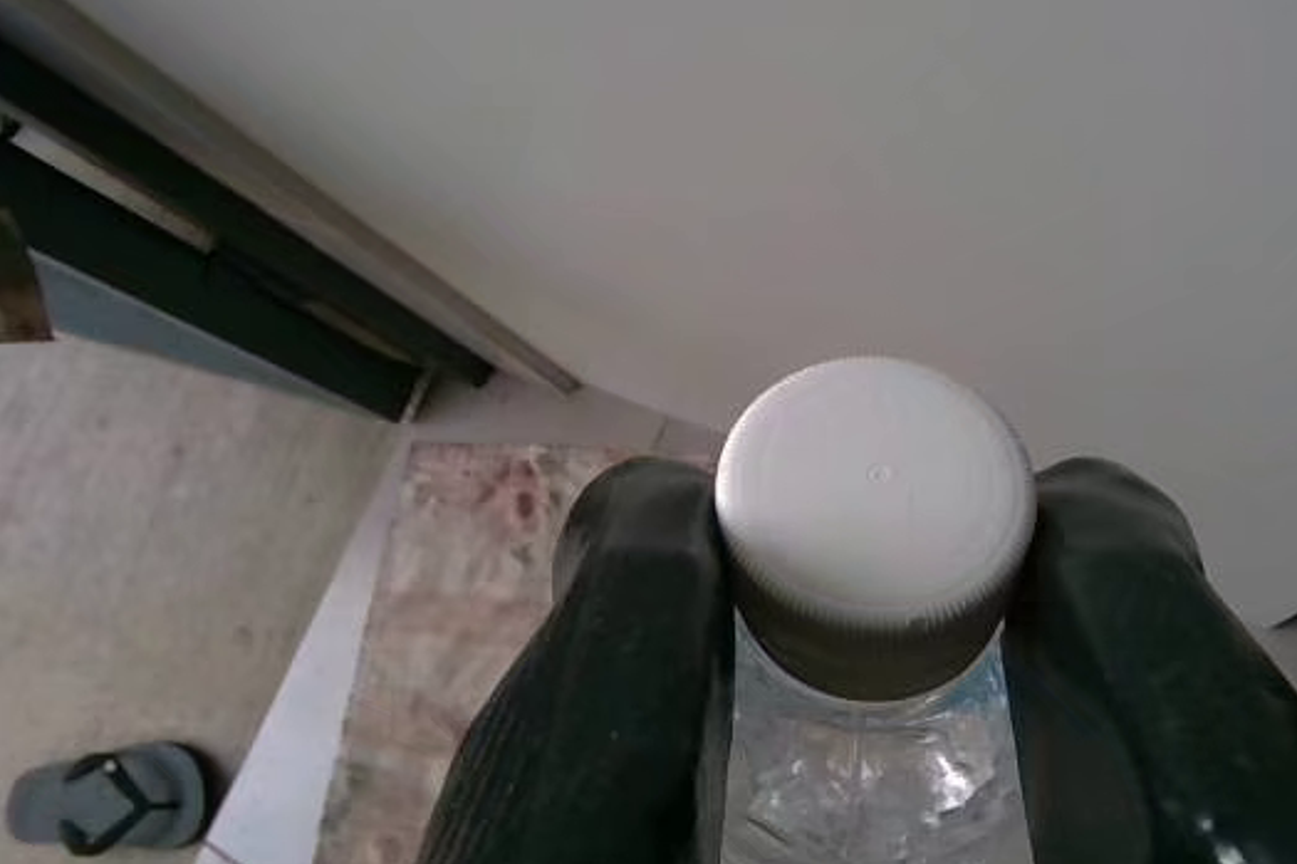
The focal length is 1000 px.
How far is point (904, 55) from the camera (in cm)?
22.3
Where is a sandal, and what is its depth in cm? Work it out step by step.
Pixel: (105, 795)
Endpoints: (112, 751), (119, 847)
Apparent size = √((119 - 112)² + (847 - 751)²) = 96 px
Physical size ≈ 8.9 cm
Depth = focal length · physical size / apparent size = 1000 · 8.9 / 96 = 92.7 cm
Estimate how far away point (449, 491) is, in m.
0.926
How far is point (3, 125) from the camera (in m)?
0.552
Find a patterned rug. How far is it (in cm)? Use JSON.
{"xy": [466, 610], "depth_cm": 88.7}
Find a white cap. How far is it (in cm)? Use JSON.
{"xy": [874, 491], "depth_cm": 8.3}
